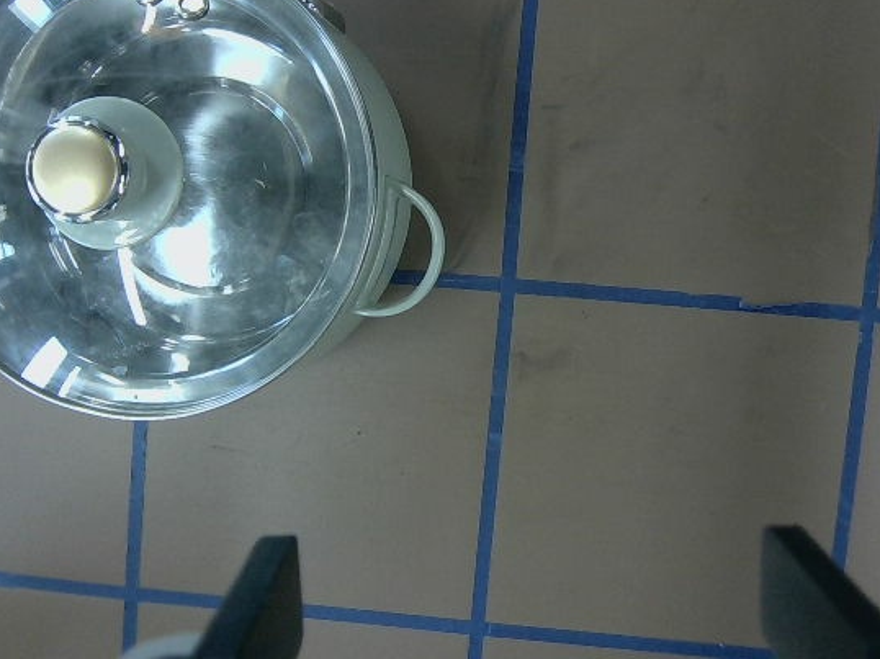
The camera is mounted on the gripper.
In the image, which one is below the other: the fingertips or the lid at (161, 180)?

The fingertips

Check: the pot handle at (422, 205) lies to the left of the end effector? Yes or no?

Yes

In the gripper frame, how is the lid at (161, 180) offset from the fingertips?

Left by 0.151 meters; up by 0.080 meters; forward by 0.189 meters

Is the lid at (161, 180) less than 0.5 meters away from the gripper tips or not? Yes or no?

Yes

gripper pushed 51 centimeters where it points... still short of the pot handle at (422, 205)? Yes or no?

No

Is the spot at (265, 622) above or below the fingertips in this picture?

Below

